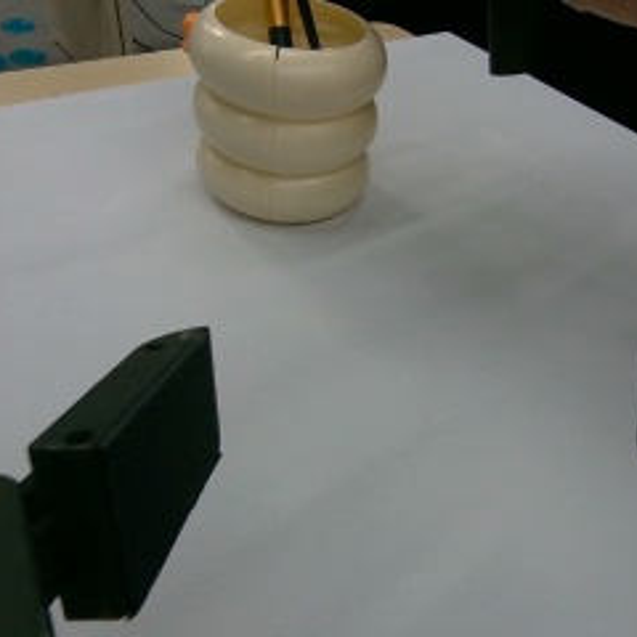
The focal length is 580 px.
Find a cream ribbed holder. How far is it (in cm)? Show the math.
Position in the image: (285, 107)
Endpoints: (195, 111), (375, 111)
Size in the image = 375 - 195 = 180 px
Actual size ≈ 9.6 cm
Depth = focal length · actual size / size in the image = 580 · 9.6 / 180 = 30.9 cm
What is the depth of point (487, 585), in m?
0.21
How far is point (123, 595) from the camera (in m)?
0.07
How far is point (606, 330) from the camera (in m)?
0.32
